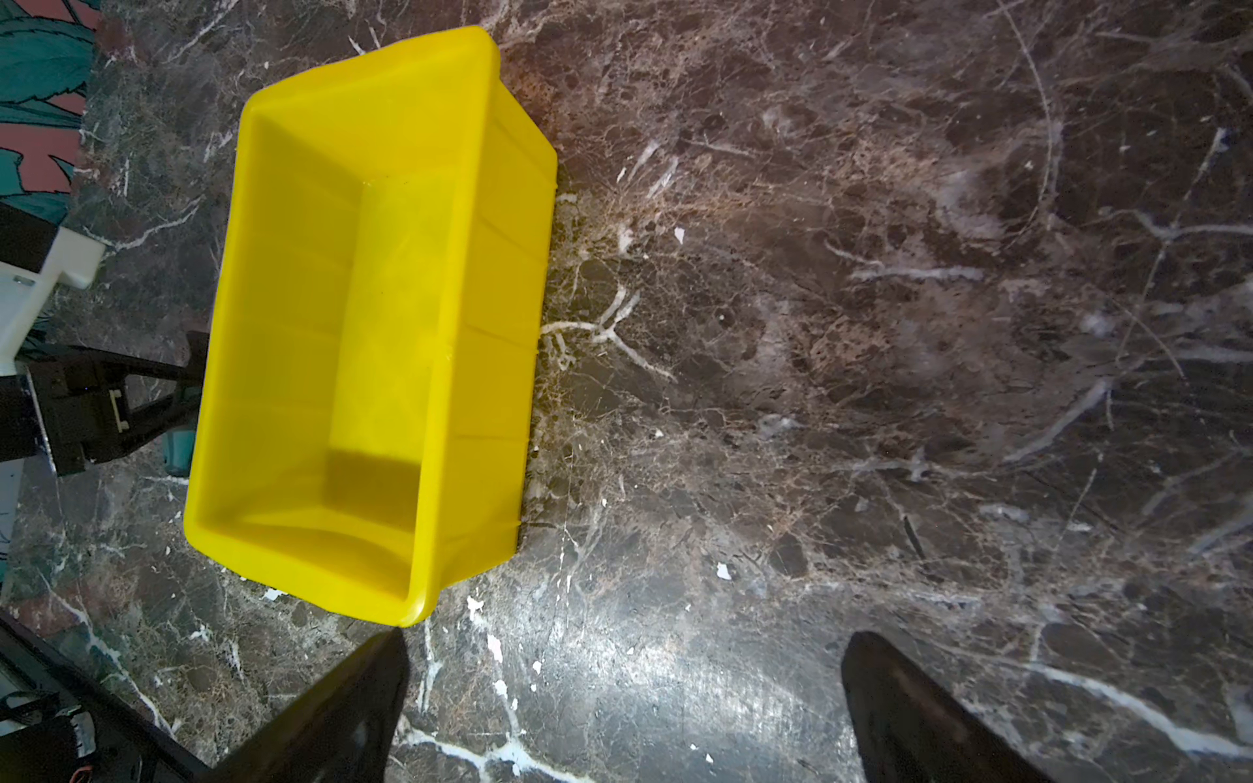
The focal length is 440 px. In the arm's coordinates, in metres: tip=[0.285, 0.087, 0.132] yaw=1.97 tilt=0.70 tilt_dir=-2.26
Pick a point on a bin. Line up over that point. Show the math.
Bin: pixel (501, 305)
Where the gripper would land: (717, 550)
Gap right in the image ≈ -0.089 m
Gap up in the image ≈ 0.106 m
Image right, in the arm's axes = (cos(yaw), sin(yaw)) = (cos(1.97), sin(1.97)) = (-0.389, 0.921)
Image up, in the arm's axes = (-sin(yaw), cos(yaw)) = (-0.921, -0.389)
Move = gap right · image right + gap up · image up = -0.089 · (-0.389, 0.921) + 0.106 · (-0.921, -0.389) = (-0.063, -0.123) m
Target = tip + move = (0.285, 0.087) + (-0.063, -0.123) = (0.222, -0.036) m
Distance to move = √((-0.063)² + (-0.123)²) = 0.138 m
Already lined up (within 0.02 m)? 0.138 ≥ 0.02, so no
